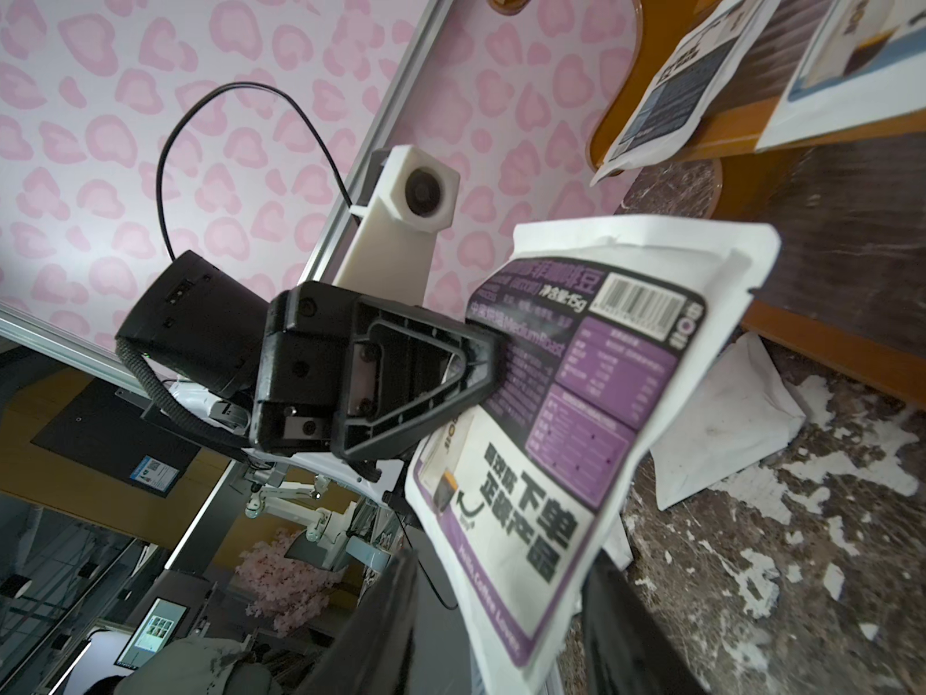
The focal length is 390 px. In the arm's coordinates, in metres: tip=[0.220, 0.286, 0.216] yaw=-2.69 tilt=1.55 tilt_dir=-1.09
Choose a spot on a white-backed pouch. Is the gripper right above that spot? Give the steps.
White-backed pouch: at (617, 300)
Where the gripper would land: (527, 584)
Gap right in the image ~ 0.060 m
Gap up in the image ~ 0.035 m
Image right, in the arm's axes = (cos(yaw), sin(yaw)) = (cos(-2.69), sin(-2.69)) = (-0.900, -0.436)
Image up, in the arm's axes = (-sin(yaw), cos(yaw)) = (0.436, -0.900)
Move = gap right * image right + gap up * image up = 0.060 * (-0.900, -0.436) + 0.035 * (0.436, -0.900) = (-0.039, -0.058) m
Goal = tip + move = (0.220, 0.286) + (-0.039, -0.058) = (0.181, 0.228) m
Distance to move = sqrt((-0.039)**2 + (-0.058)**2) = 0.070 m
Lined up (within 0.02 m)? 0.070 >= 0.02, so no
